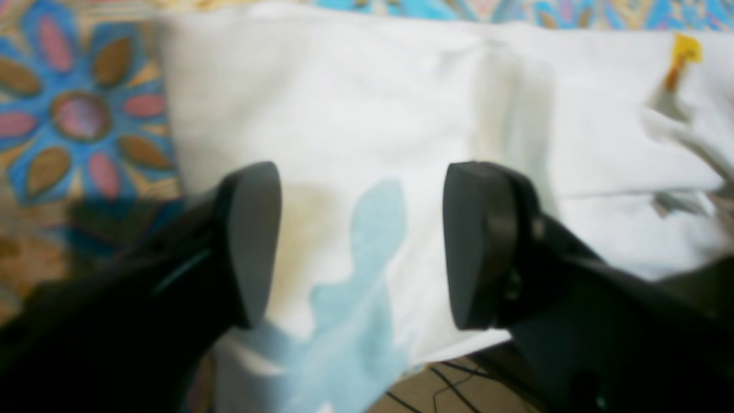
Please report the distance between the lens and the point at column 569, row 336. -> 7.2 cm
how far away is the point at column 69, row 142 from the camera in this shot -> 13.5 cm
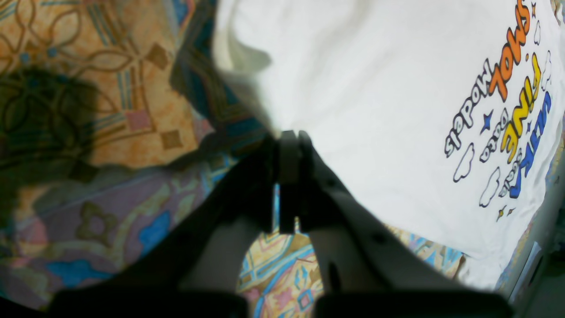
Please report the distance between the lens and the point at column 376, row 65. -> 14.7 cm
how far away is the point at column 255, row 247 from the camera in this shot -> 14.2 cm
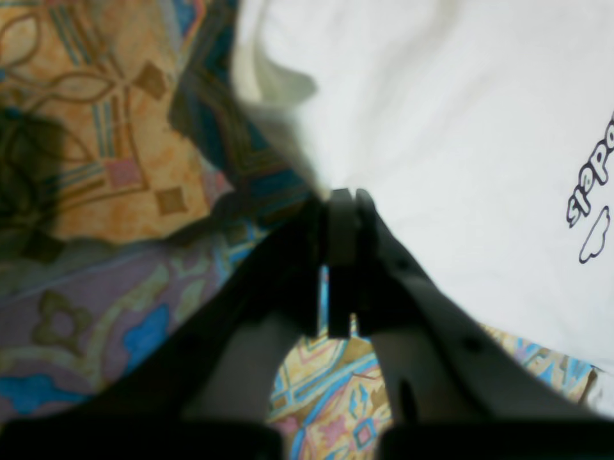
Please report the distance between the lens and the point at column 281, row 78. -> 10.7 cm
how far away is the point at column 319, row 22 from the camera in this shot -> 10.8 cm
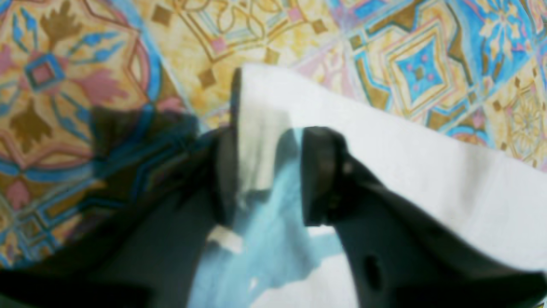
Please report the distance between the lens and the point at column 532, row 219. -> 18.2 cm
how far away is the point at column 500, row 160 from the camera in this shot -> 16.1 cm
